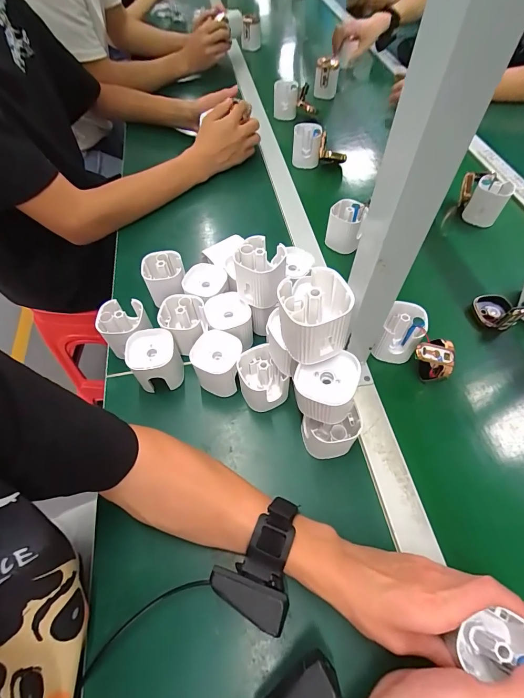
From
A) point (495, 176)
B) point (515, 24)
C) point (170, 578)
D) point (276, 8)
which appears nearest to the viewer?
point (515, 24)

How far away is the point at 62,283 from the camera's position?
2.519ft

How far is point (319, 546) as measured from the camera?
29.7cm

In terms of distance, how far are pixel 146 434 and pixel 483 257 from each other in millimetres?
655

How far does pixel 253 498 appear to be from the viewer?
32.1cm

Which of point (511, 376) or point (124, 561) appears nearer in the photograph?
point (124, 561)

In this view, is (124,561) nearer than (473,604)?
No

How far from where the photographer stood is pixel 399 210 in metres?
0.249

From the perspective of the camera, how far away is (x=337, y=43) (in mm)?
930

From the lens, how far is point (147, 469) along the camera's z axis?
0.317m

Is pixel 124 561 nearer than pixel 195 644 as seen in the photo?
No

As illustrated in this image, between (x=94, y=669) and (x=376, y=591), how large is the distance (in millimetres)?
247

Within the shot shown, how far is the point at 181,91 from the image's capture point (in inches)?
40.44

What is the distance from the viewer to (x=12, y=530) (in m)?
0.232

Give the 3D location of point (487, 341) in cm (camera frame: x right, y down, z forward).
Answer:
(32.0, -1.1, 48.1)

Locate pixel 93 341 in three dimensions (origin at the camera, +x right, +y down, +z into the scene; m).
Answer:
(-0.460, -0.022, 0.934)

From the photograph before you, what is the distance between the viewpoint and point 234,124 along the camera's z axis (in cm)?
65.1

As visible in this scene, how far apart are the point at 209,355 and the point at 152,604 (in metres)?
0.245

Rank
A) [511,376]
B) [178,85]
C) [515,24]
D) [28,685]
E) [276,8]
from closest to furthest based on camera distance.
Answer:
[515,24], [28,685], [511,376], [178,85], [276,8]

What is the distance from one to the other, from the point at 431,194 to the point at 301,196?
564mm

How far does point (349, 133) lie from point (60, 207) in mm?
1147

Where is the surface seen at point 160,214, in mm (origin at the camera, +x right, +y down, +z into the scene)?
(-190, -252, 639)

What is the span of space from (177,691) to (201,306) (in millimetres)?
369
